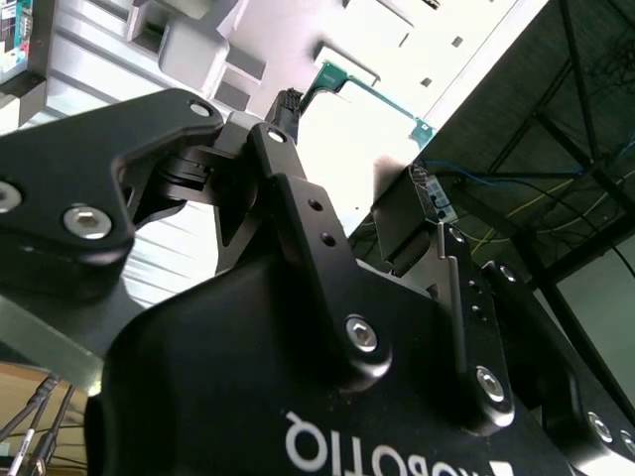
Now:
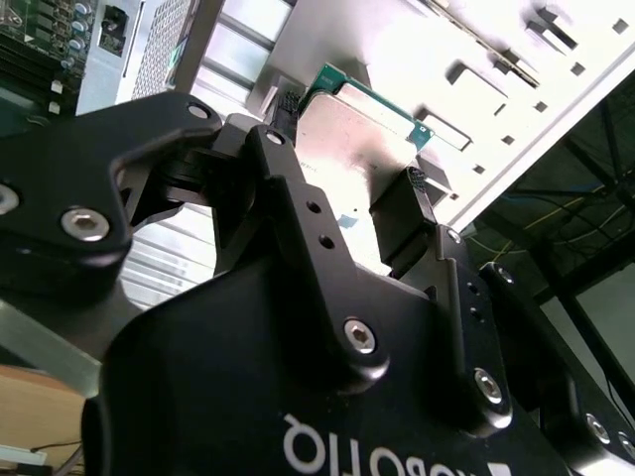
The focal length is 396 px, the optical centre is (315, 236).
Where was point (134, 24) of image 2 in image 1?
out of view
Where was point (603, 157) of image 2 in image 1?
[585, 140]
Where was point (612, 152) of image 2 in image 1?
[589, 130]
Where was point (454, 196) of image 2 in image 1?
hidden
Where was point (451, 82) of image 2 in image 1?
[346, 5]
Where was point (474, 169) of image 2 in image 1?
hidden
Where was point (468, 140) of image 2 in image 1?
[375, 77]
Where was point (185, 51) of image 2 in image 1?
out of view
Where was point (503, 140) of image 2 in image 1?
[420, 80]
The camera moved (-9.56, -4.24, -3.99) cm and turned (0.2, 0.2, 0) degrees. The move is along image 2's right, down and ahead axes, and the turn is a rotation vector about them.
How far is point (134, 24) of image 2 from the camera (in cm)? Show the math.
Same point in image 1: out of view, so can't triangulate
Depth by eye ≈ 16.5 cm
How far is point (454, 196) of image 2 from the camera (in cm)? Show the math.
Same point in image 1: hidden, so can't triangulate
Depth by eye ≈ 43.9 cm
